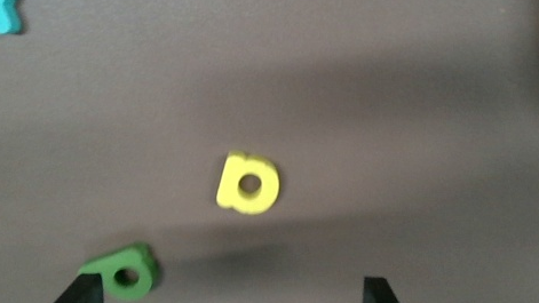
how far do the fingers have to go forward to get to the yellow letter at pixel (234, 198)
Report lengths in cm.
3.1 centimetres

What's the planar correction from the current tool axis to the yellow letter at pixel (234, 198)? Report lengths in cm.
0.3 centimetres to the left; 2.5 centimetres up

